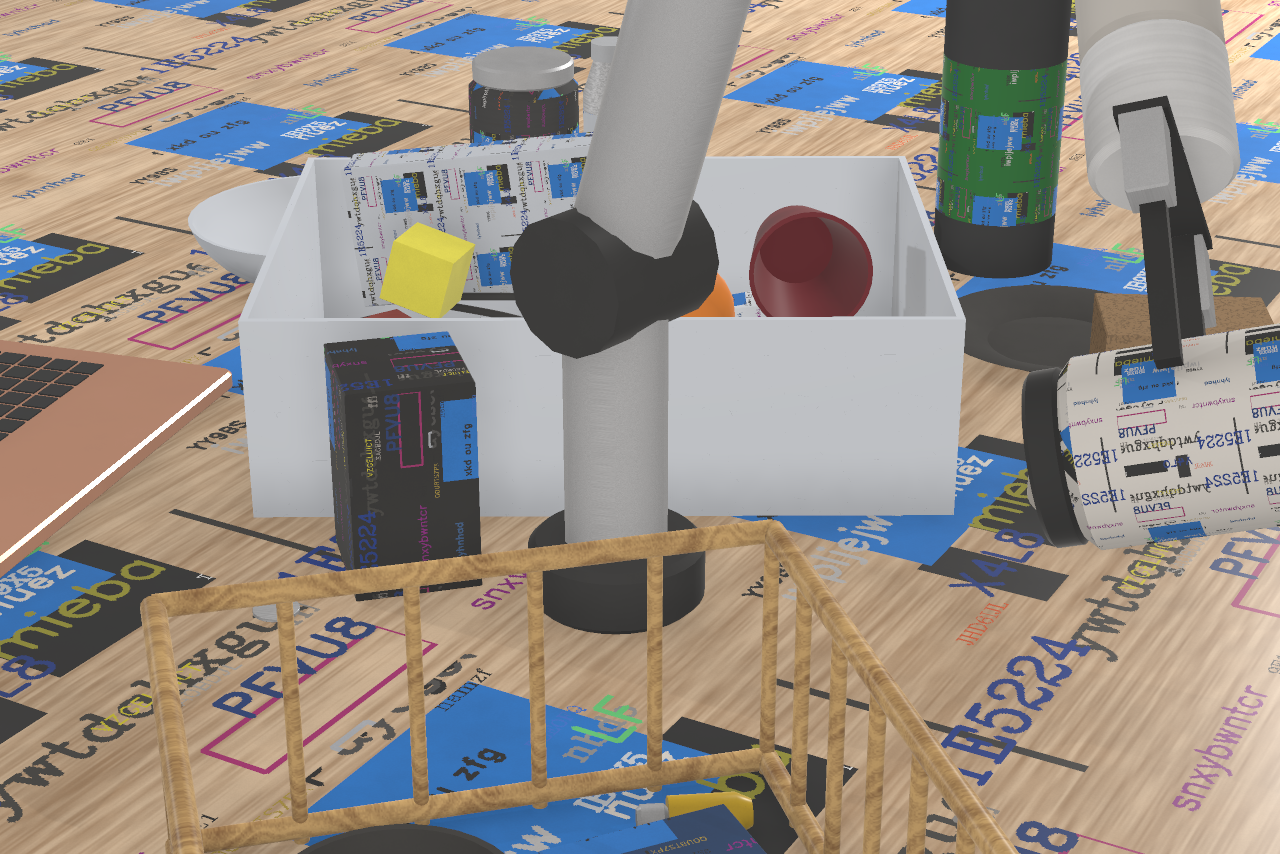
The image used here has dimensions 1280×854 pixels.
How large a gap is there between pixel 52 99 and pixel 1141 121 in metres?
1.370

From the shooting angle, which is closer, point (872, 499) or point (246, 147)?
point (872, 499)

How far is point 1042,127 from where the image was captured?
160.9 centimetres

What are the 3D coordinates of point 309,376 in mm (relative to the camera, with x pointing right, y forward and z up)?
(-184, 1258, 28)

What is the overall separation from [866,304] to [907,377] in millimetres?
304

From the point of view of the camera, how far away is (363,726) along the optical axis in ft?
3.568

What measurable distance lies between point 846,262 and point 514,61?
1.138ft

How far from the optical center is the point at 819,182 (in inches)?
59.94

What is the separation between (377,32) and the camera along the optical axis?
230.3 centimetres

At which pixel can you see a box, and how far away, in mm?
[403, 453], 1174 mm

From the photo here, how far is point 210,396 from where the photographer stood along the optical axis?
143.4 cm

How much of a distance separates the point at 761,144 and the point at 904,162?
45.4 centimetres

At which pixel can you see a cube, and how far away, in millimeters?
[427,271], 1398 millimeters

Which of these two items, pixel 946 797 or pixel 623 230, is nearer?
pixel 946 797

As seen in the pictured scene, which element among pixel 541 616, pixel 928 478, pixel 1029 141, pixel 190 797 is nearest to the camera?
pixel 190 797

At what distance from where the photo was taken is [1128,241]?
172.1 centimetres

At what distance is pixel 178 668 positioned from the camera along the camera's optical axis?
44.81 inches

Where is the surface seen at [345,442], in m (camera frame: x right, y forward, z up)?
(-0.152, 1.169, -0.008)

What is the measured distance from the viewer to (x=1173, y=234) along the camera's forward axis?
1.030 m
